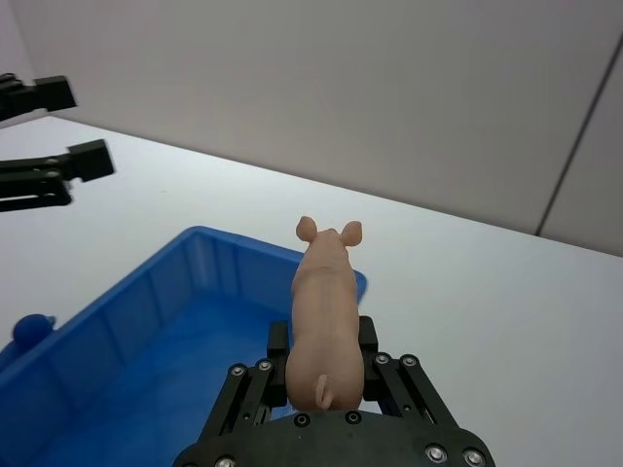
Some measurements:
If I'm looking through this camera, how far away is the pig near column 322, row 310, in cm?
The pig near column 322, row 310 sits about 14.9 cm away.
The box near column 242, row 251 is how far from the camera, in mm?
The box near column 242, row 251 sits about 347 mm away.
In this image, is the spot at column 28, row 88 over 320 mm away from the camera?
No.
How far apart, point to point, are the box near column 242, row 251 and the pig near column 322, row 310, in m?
Roughly 0.208 m.
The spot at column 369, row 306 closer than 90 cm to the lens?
Yes.
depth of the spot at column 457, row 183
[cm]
Depth: 50.6 cm.
